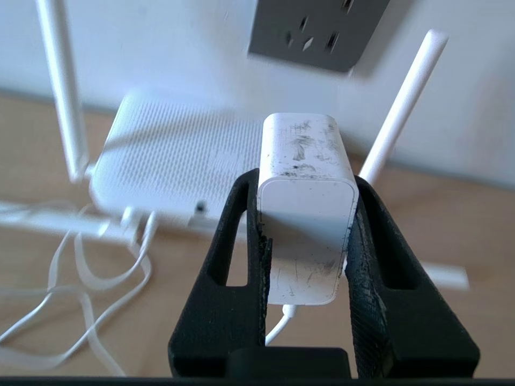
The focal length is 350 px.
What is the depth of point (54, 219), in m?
0.277
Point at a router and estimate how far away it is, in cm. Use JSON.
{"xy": [174, 161], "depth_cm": 30.2}
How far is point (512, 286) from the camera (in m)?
0.376
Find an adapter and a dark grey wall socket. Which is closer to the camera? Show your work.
Adapter: pixel (303, 215), depth ≈ 10.5 cm
Dark grey wall socket: pixel (316, 32), depth ≈ 26.1 cm
Compare the depths: 10.5 < 26.1
Closer to the camera: adapter
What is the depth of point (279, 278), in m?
0.120
